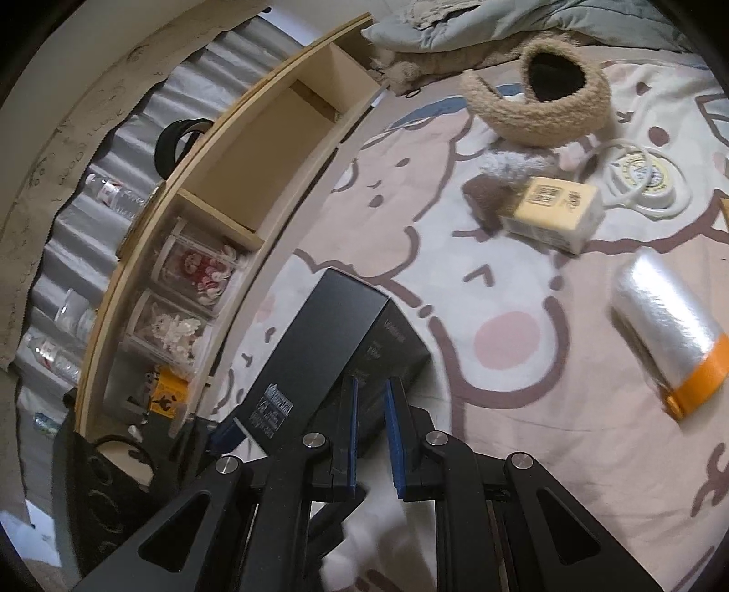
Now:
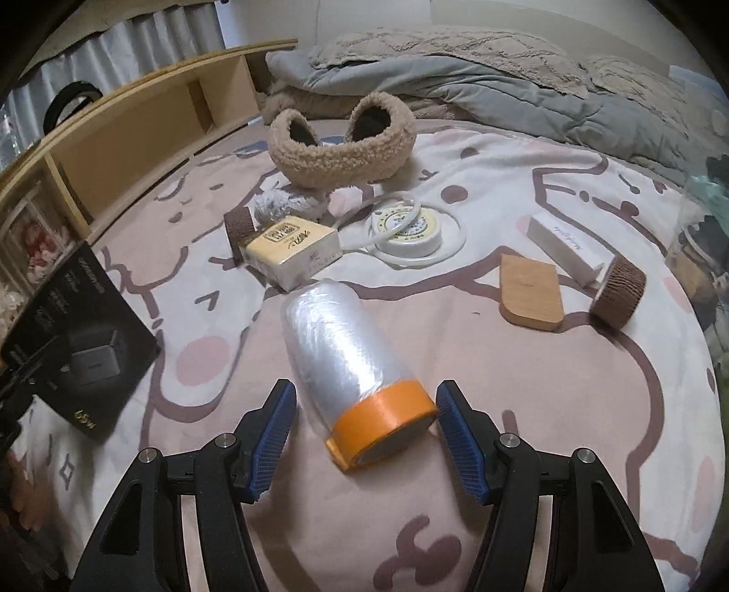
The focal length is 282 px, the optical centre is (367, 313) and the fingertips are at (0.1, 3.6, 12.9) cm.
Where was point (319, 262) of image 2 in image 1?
[594, 221]
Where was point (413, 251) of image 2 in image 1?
[662, 202]
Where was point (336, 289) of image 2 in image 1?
[653, 257]
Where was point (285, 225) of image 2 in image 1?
[542, 187]
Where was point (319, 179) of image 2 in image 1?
[552, 136]
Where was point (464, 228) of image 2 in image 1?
[684, 173]
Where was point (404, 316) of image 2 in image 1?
[681, 269]
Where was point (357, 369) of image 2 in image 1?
[696, 332]
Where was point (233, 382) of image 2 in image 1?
[571, 357]
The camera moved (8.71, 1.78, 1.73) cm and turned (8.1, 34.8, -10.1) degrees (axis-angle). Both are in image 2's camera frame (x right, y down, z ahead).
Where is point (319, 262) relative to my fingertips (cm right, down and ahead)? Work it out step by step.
Match in image 1: (594, 221)
Lens distortion: too large to triangulate
Depth by eye ~ 19.3 cm
Right of the camera ~ -3.4 cm
Down from the camera ~ -3.6 cm
From the fingertips = (right, down, depth) - fingertips = (-3.4, -3.6, 19.3) - (0.1, 3.6, 12.9) = (-3.5, -7.2, 6.4) cm
Between the fingers? no
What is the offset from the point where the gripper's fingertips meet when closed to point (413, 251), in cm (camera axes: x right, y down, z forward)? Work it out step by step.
Match in image 1: (662, 202)
Lens distortion: too large to triangulate
Depth by eye ~ 19.0 cm
Right of the camera ~ 3.2 cm
Down from the camera ~ -4.3 cm
From the fingertips = (right, down, depth) - fingertips = (3.2, -4.3, 19.0) - (0.1, 3.6, 12.9) = (3.1, -7.9, 6.1) cm
Between the fingers? no
